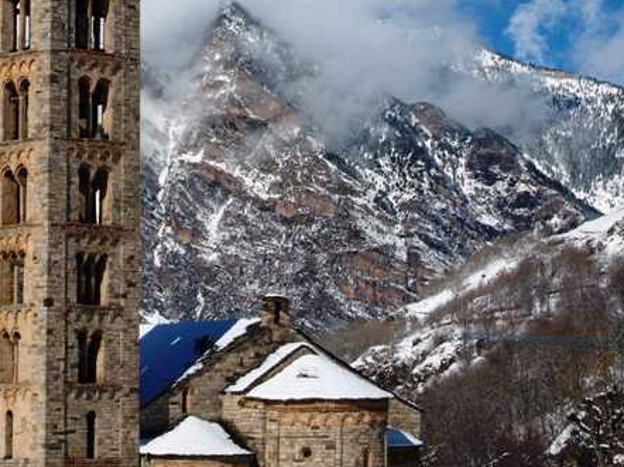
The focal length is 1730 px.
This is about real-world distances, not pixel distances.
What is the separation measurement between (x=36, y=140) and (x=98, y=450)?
35.7 ft

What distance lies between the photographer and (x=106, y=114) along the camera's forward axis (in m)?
61.0

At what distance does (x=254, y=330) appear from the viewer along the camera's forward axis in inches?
2543

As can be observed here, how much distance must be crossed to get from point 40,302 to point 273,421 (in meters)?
8.93

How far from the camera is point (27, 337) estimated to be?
5987 cm

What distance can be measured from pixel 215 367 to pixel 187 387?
4.20 ft

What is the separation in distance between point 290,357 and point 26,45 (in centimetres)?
1461

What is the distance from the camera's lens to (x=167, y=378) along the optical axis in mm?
64344

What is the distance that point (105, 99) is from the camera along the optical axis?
201 feet

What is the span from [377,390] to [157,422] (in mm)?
8231

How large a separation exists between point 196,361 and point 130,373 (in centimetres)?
400

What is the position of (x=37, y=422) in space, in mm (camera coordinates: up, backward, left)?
(-6387, -59000, 9270)

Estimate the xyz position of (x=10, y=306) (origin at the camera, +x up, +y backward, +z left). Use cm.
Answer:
(-255, -6059, 1046)

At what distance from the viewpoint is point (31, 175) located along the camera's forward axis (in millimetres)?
60233

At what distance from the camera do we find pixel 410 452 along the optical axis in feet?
217

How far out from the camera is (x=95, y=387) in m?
59.9

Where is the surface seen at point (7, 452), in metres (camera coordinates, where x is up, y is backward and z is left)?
(-7.52, -60.08, 10.45)

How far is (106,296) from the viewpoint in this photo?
60.4 metres
